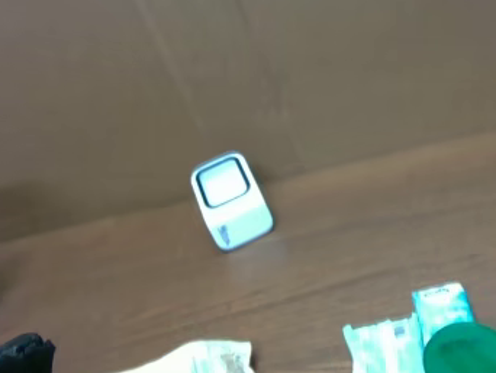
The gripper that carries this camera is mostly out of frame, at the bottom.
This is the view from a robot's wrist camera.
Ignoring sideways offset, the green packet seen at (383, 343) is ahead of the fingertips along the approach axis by 28.1 cm.
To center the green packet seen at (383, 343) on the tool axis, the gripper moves 7.9 cm right and 25.5 cm down.
